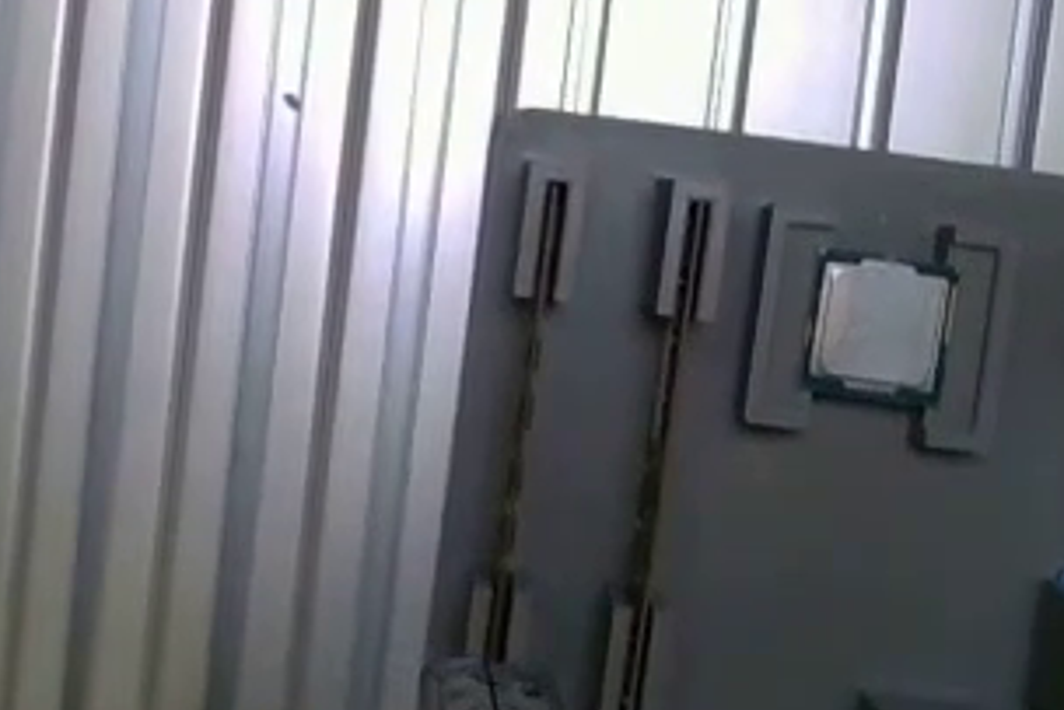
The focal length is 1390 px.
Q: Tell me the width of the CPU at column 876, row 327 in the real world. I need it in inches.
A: Around 1.3 in, I'd say.
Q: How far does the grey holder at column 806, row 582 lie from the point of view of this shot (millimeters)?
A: I'd estimate 369 mm.
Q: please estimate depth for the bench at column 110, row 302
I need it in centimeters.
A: I'd say 38.0 cm.
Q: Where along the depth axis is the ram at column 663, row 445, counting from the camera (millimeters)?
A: Maybe 365 mm.
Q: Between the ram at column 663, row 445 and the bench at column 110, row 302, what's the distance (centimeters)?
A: Somewhere around 15.4 cm.
